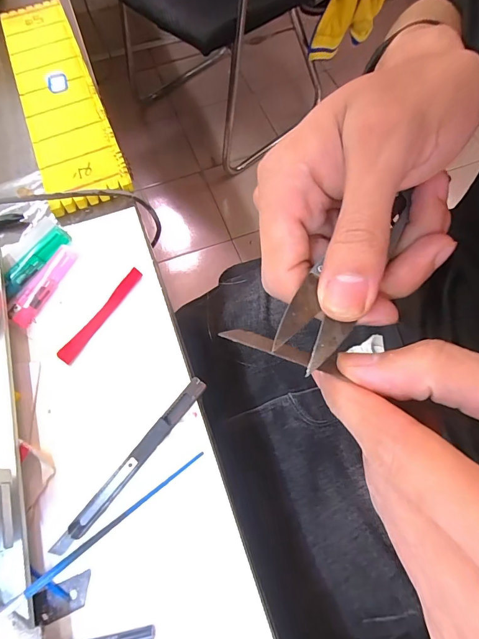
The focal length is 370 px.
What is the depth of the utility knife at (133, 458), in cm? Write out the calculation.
Edges: (201, 382), (56, 554)
True size across the line of sight ~ 15.4 cm
Apparent size = sqrt((201 - 56)**2 + (554 - 382)**2) = 225 px
Distance = focal length * true size / apparent size = 370 * 15.4 / 225 = 25.3 cm
